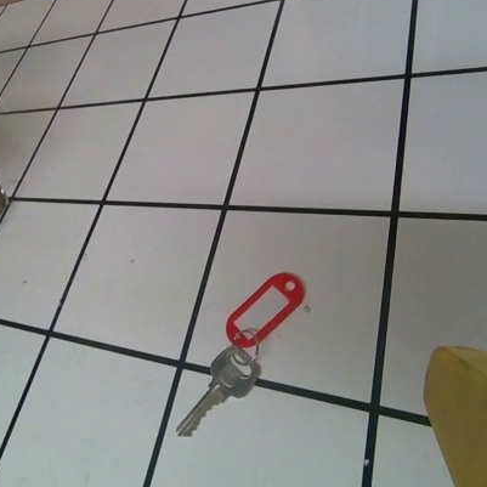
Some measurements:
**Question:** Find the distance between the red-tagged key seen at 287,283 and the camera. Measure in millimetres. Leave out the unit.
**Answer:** 261

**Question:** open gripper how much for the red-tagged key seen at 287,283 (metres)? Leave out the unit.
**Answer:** 0.021

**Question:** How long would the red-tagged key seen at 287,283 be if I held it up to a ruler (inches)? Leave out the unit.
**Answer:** 2.0

